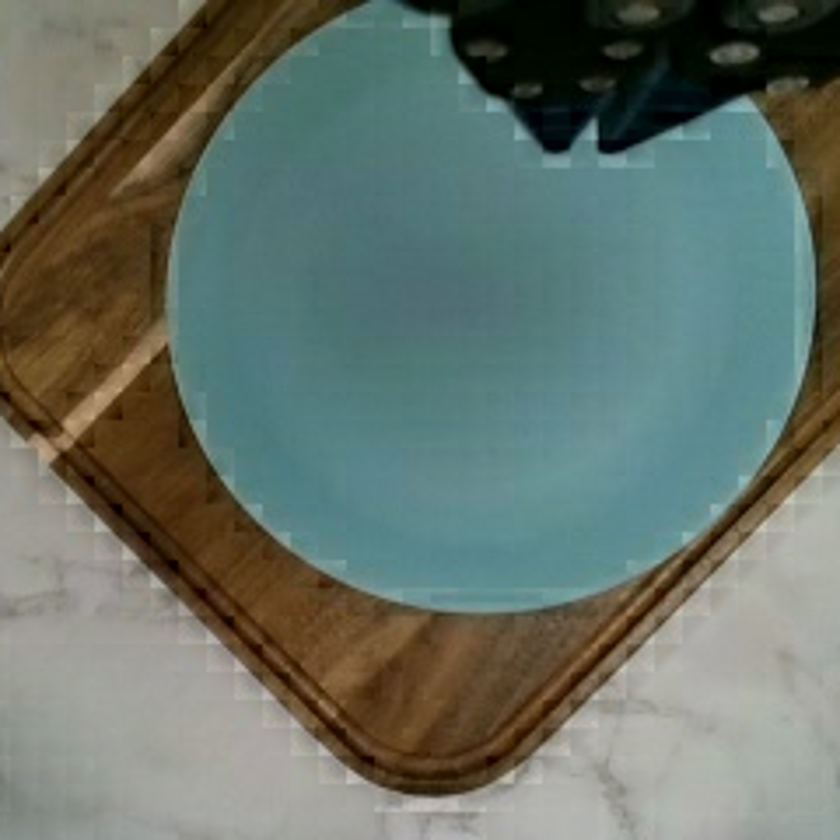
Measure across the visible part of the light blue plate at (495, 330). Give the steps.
Physical size ≈ 25.3 cm
Edges: (175, 239), (788, 413)
Size in pixels = sqrt((788 - 175)^2 + (413 - 239)^2) = 637 px
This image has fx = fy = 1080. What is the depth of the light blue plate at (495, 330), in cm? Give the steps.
Distance from the camera = focal length * physical size / size in pixels = 1080 * 25.3 / 637 = 42.9 cm
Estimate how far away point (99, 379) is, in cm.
47.1
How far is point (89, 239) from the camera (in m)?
0.48
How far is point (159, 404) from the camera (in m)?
0.47
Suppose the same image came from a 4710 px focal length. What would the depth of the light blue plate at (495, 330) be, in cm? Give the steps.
Distance from the camera = focal length * physical size / size in pixels = 4710 * 25.3 / 637 = 187.1 cm
